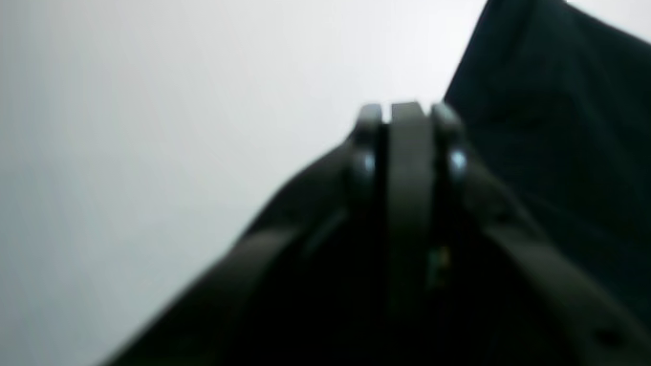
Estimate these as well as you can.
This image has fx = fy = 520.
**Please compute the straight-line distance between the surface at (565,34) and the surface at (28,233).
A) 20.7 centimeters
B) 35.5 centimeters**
A)

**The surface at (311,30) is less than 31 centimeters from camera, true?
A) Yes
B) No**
A)

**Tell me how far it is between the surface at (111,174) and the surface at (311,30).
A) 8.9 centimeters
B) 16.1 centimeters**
A)

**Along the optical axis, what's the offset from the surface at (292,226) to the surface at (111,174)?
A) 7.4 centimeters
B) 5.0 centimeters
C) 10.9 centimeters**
C)

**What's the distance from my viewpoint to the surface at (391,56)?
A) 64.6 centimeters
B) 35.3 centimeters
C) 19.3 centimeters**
C)

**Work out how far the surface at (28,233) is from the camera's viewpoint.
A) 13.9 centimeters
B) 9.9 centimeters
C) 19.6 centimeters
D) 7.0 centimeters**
C)

